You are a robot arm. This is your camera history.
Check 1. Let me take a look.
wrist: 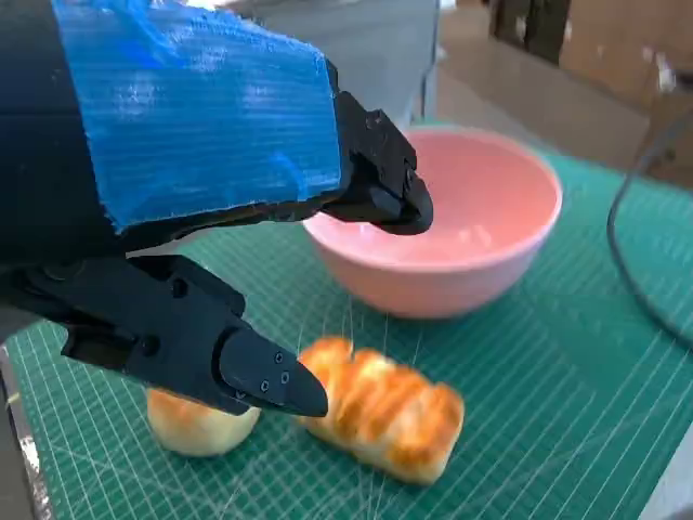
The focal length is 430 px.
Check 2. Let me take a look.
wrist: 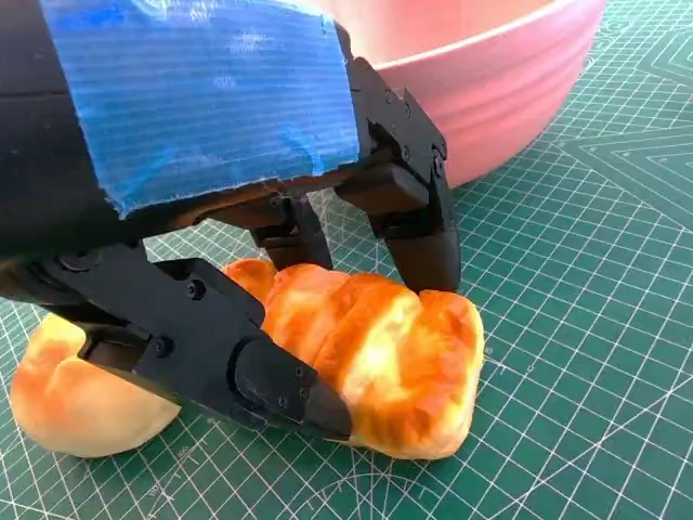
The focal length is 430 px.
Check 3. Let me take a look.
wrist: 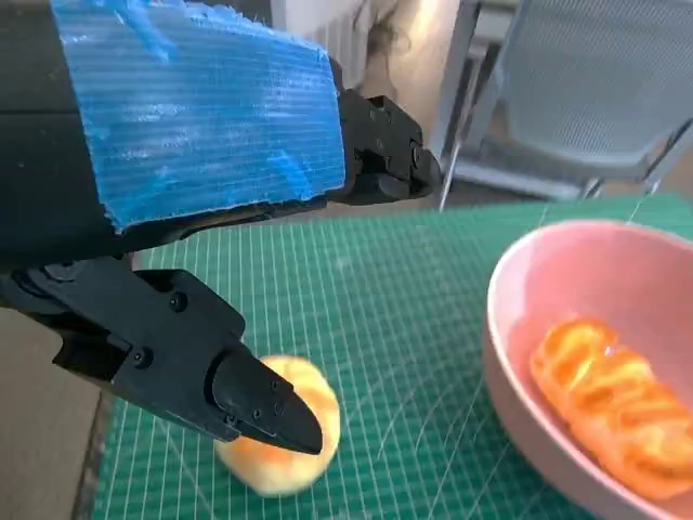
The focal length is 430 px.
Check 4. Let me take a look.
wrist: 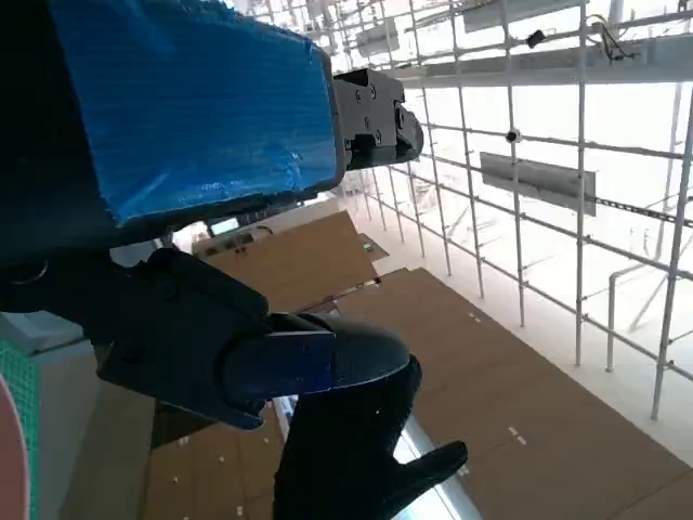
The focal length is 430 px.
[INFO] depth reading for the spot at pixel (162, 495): 218cm
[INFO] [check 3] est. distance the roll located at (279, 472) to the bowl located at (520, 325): 18cm
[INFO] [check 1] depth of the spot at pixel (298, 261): 42cm
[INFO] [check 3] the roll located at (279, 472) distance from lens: 21cm
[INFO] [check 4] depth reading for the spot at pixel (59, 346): 100cm
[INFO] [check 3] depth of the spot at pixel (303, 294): 33cm
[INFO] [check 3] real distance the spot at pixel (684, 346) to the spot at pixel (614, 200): 20cm
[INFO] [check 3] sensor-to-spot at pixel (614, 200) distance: 42cm
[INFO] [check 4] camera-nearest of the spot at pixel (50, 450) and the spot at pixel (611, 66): the spot at pixel (50, 450)
